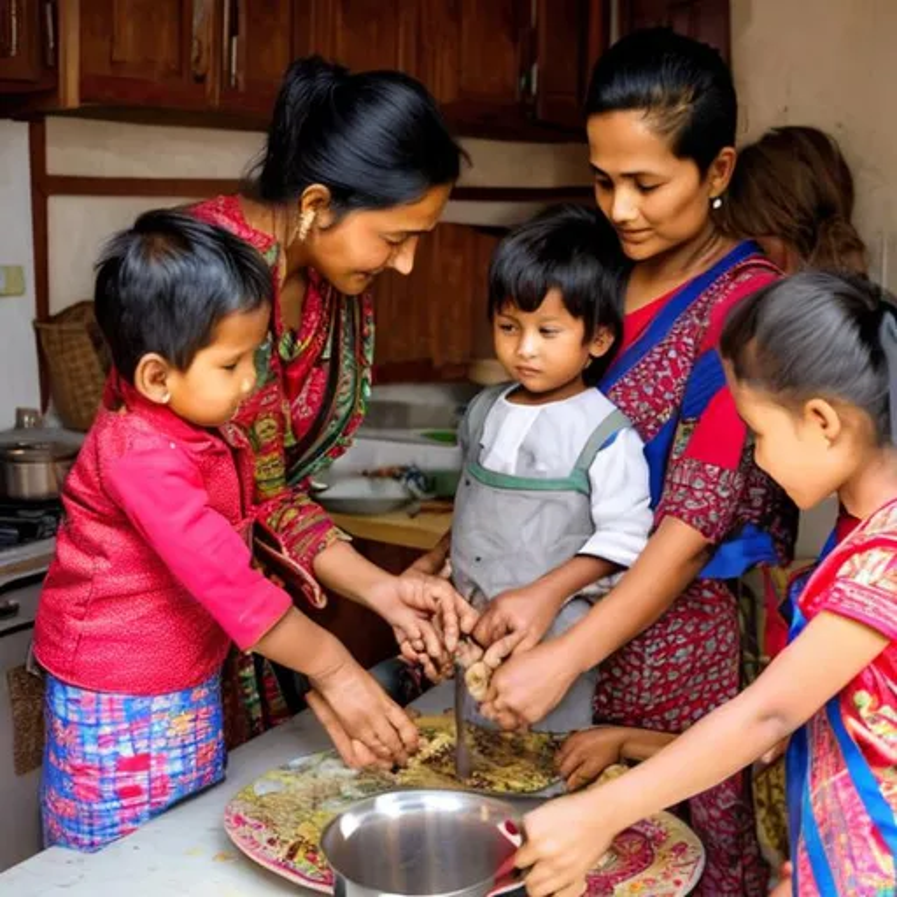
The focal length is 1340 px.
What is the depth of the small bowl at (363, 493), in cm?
324.8
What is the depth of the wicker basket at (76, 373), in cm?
338.5
